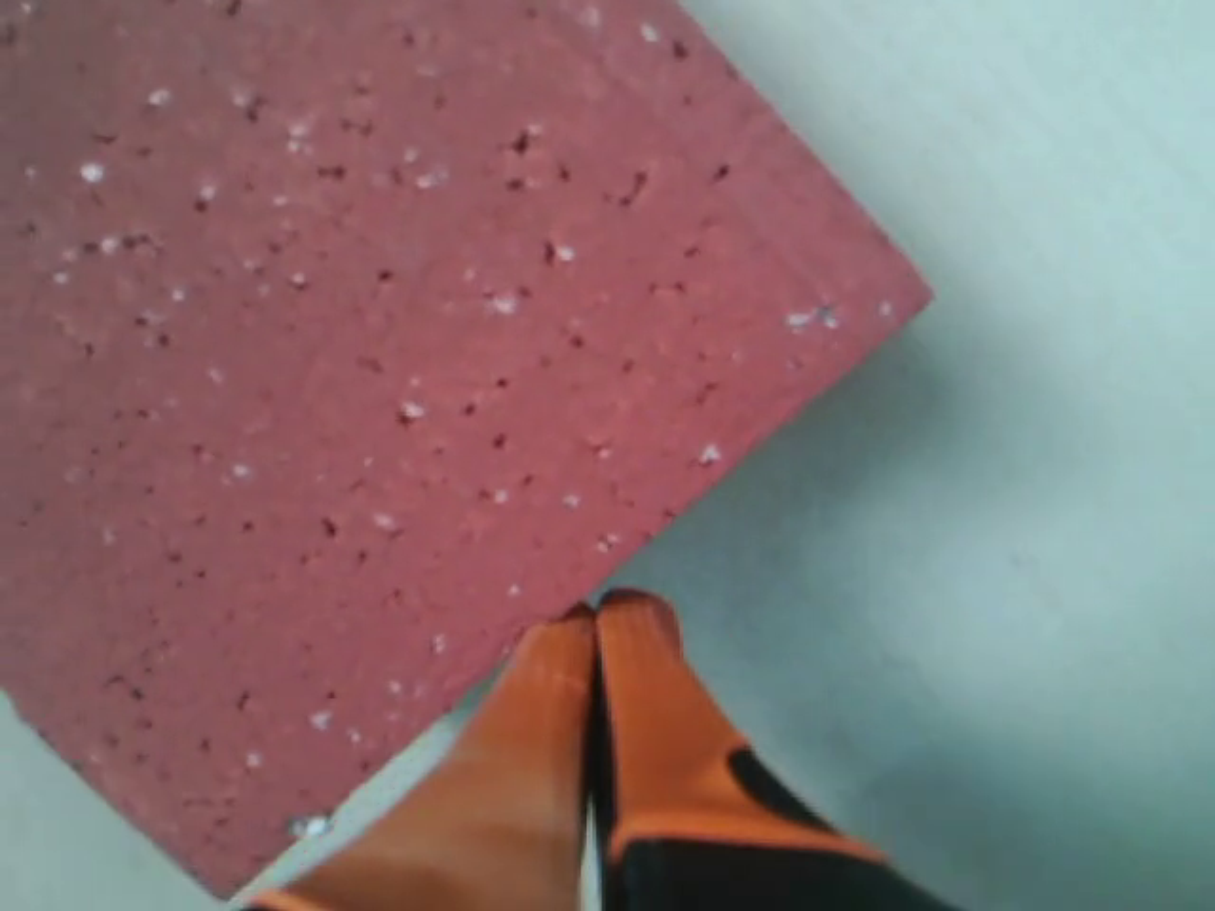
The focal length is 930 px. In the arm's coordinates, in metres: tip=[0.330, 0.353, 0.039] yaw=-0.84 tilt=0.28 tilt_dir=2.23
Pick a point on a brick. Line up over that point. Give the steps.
Brick: pixel (363, 380)
Spot straight below the gripper: (667, 521)
Gap right in the picture ≈ -0.026 m
Gap up in the picture ≈ 0.038 m
Picture right, in the arm's axes = (cos(yaw), sin(yaw)) = (cos(-0.84), sin(-0.84)) = (0.667, -0.745)
Picture up, in the arm's axes = (-sin(yaw), cos(yaw)) = (0.745, 0.667)
Move = gap right × picture right + gap up × picture up = -0.026 × (0.667, -0.745) + 0.038 × (0.745, 0.667) = (0.011, 0.045) m
Goal = tip + move = (0.330, 0.353) + (0.011, 0.045) = (0.341, 0.398) m
Length of the move = √(0.011² + 0.045²) = 0.046 m
Already lined up (within 0.02 m)? 0.046 ≥ 0.02, so no
